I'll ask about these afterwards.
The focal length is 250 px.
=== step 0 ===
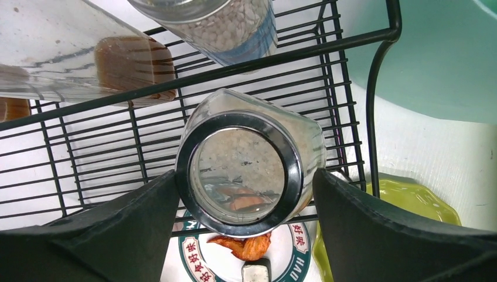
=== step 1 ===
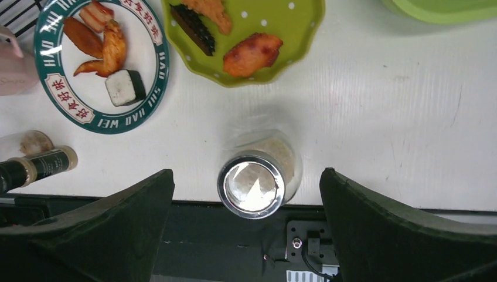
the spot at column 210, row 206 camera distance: 380mm
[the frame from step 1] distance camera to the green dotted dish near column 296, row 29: 300mm
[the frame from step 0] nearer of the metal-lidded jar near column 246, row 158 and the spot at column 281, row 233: the metal-lidded jar near column 246, row 158
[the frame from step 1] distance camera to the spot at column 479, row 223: 322mm
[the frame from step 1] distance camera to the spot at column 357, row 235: 100mm
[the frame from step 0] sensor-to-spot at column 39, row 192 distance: 453mm
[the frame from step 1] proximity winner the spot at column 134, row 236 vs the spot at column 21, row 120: the spot at column 134, row 236
